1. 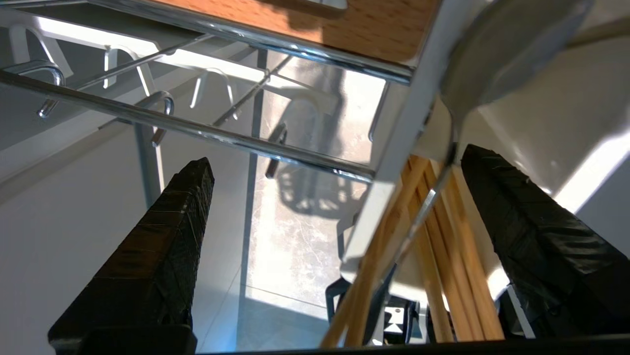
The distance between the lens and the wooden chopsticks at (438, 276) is 5.7 in.
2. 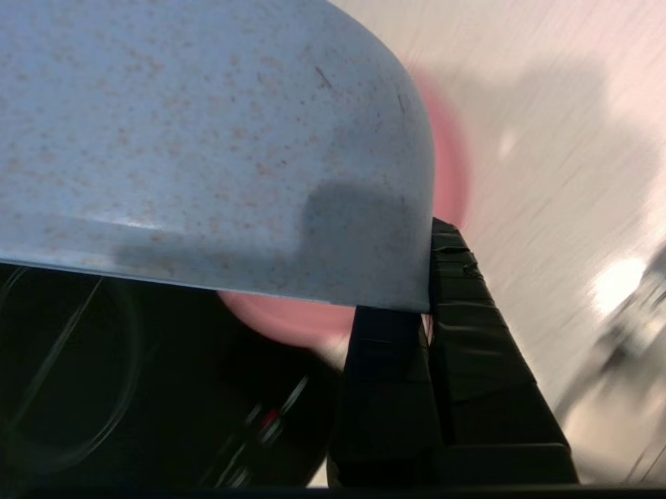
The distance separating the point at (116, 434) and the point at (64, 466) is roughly 2.5 in.
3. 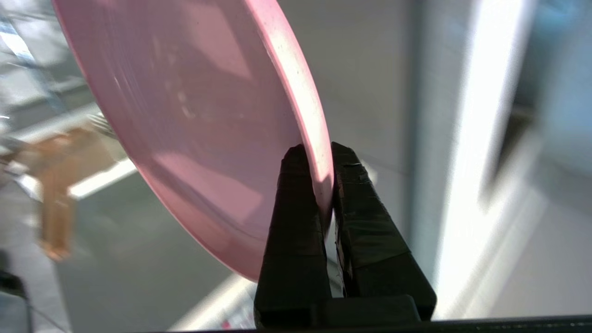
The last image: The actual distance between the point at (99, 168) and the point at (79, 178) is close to 0.8 in.
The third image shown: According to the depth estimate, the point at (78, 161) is 11.4 in from the camera.
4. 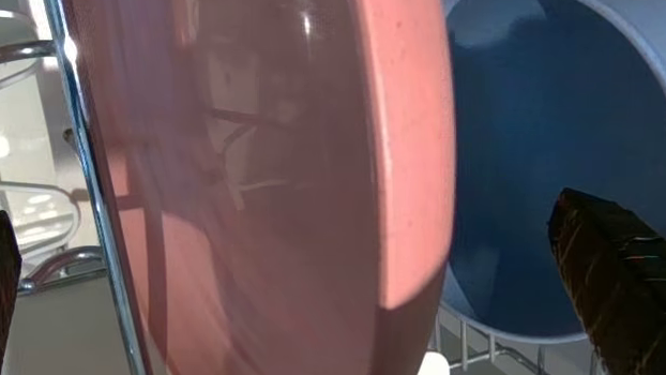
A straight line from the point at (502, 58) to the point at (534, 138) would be 1.1 in long.
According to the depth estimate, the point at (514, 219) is 9.5 in from the camera.
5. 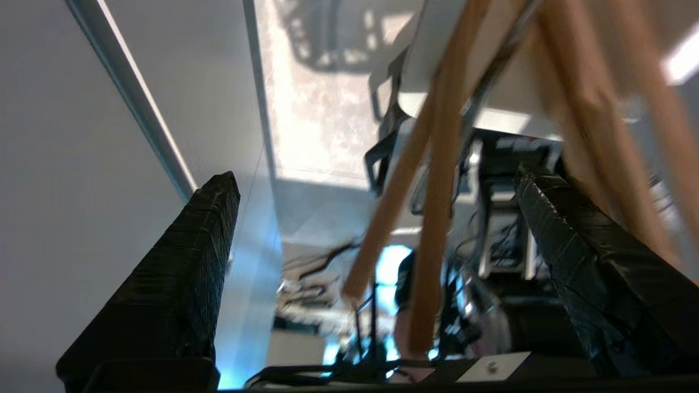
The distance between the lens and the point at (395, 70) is 30.9 in.
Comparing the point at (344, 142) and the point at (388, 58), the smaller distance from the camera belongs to the point at (388, 58).
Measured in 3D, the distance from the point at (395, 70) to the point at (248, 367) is 35.7 in.
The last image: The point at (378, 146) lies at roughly 27.6 in from the camera.
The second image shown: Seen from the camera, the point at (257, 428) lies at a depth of 12.7 in.
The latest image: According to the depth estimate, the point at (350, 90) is 33.4 in from the camera.
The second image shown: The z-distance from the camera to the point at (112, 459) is 14.7 in.
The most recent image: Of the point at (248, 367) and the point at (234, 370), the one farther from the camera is the point at (248, 367).
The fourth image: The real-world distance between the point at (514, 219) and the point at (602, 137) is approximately 1.5 in.
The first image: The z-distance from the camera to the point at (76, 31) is 7.9 in.
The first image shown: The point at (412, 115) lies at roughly 4.1 in from the camera.
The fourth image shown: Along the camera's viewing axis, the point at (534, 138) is 9.3 in out.
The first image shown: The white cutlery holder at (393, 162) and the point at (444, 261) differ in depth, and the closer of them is the white cutlery holder at (393, 162).
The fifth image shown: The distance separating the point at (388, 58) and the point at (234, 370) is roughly 32.1 in.
